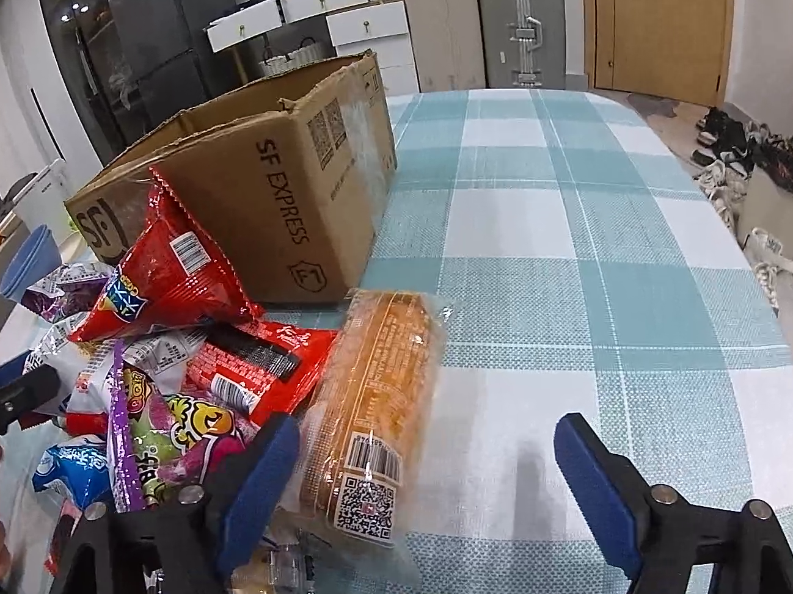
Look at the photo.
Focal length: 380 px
width check, the orange packet vs 0.02m: is it wider
yep
How far from the camera would you say the orange packet is?
0.135m
Checking: how far is the box from my camera right now?
0.148m
If you measured straight from the box at (262, 191) to the orange packet at (372, 398) with a ruler, what would you get?
0.102m
